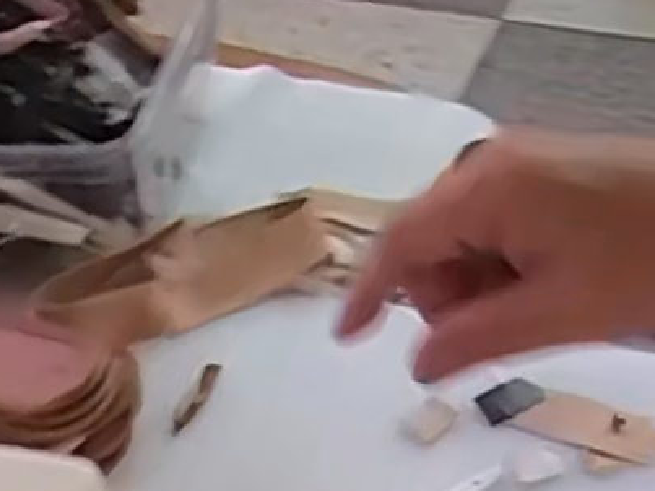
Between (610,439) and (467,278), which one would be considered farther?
(610,439)

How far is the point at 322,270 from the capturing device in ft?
1.917

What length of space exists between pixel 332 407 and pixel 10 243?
0.195m

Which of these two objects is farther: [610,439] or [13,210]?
[13,210]

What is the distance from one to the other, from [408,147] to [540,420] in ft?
0.967

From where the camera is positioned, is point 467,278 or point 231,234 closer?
point 467,278

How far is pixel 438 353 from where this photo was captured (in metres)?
0.374

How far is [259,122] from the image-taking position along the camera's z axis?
29.31 inches

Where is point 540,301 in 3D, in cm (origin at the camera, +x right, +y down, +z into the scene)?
(7.1, 1.9, 36.5)

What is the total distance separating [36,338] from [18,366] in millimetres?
18

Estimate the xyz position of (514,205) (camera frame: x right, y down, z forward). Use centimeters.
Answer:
(6.2, -1.3, 36.5)

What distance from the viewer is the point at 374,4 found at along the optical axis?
2.153 meters

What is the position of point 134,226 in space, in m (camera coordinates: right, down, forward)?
(-0.108, -0.010, 0.613)

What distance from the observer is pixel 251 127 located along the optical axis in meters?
0.744

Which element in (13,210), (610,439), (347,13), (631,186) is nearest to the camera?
(631,186)

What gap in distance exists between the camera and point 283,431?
0.582m

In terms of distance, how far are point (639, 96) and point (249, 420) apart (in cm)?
143.9

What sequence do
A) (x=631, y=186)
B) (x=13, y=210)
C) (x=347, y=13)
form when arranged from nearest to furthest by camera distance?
(x=631, y=186), (x=13, y=210), (x=347, y=13)

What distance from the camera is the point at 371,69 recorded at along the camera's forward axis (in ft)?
7.278

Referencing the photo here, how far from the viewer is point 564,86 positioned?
185.4 centimetres

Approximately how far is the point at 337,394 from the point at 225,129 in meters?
0.239

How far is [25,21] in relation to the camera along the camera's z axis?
2.109ft

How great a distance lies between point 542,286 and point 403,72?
6.106 ft
